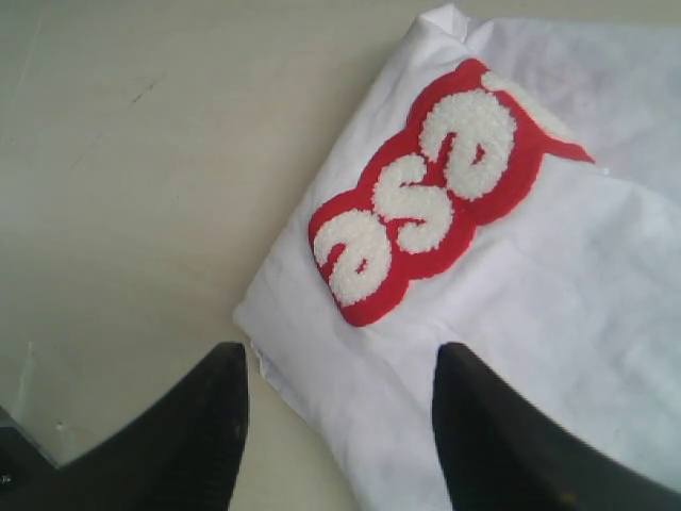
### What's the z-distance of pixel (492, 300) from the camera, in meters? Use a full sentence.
In this image, the depth of pixel (492, 300) is roughly 0.21 m.

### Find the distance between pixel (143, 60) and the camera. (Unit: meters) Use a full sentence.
Pixel (143, 60) is at a depth of 0.54 m.

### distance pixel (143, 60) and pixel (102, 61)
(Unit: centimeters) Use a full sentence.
Going straight from pixel (143, 60) to pixel (102, 61) covers 9 cm.

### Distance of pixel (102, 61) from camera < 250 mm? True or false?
false

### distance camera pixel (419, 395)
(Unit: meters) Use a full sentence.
The distance from the camera to pixel (419, 395) is 0.22 m.

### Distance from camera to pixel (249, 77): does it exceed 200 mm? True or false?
true

